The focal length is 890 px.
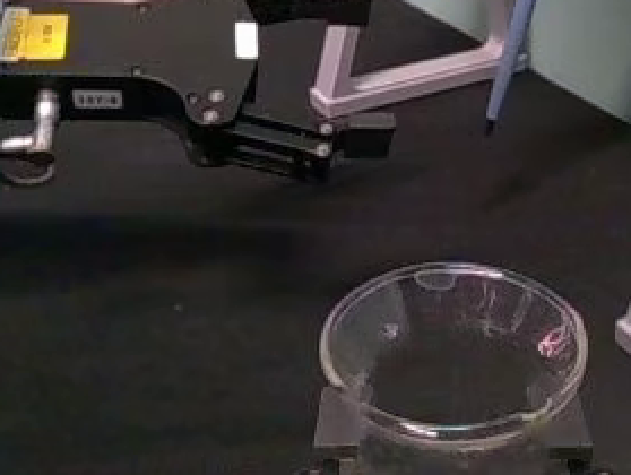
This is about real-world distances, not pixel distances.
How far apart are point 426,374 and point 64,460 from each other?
0.710ft

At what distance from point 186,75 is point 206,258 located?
0.133 meters

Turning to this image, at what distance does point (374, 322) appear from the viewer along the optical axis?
16.2 cm

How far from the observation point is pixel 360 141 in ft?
1.098

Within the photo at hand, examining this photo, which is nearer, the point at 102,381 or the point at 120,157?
the point at 102,381

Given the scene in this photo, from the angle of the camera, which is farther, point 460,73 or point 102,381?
point 460,73

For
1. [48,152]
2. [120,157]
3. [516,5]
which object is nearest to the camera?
[48,152]

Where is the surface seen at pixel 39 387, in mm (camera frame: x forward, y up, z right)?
(377, -59, -109)

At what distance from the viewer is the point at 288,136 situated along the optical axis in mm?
326

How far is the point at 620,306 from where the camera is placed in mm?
402

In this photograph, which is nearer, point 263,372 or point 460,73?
point 263,372

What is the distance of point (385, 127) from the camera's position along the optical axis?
332 mm

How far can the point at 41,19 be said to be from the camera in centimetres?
34.1

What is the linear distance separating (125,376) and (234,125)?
11.9cm

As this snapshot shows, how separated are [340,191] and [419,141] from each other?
7.6 centimetres

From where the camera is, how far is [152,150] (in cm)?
54.1

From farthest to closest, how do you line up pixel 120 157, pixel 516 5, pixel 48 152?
1. pixel 120 157
2. pixel 516 5
3. pixel 48 152

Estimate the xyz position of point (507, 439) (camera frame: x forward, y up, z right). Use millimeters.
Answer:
(139, -31, 30)

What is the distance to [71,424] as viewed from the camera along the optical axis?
14.15 inches

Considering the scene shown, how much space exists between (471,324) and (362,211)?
314 mm

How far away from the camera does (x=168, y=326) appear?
1.328 feet

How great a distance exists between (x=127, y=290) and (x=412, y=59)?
321mm

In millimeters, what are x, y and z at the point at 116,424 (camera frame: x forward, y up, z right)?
(358, -70, -74)
